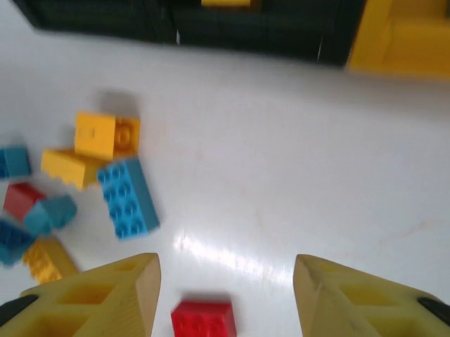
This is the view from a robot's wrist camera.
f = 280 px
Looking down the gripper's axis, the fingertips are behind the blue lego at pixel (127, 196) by 4.8in.
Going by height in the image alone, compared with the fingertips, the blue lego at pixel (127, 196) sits higher.
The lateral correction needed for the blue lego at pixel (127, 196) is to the left.
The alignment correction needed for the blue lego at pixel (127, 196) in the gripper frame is 3.2in left and 2.0in down.
